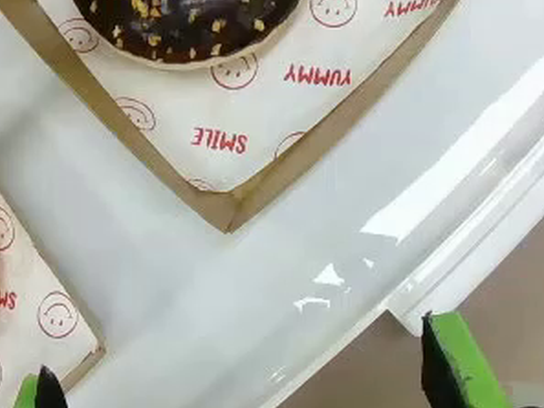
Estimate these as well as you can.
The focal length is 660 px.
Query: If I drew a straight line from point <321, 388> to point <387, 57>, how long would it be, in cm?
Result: Roughly 12.6 centimetres
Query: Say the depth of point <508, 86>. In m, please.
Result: Roughly 0.236 metres
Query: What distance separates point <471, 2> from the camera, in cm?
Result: Roughly 23.8 centimetres
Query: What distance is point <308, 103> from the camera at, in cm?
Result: Roughly 24.2 centimetres
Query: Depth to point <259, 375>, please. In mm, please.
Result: Roughly 233 millimetres
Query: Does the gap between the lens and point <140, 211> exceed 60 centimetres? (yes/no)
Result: No
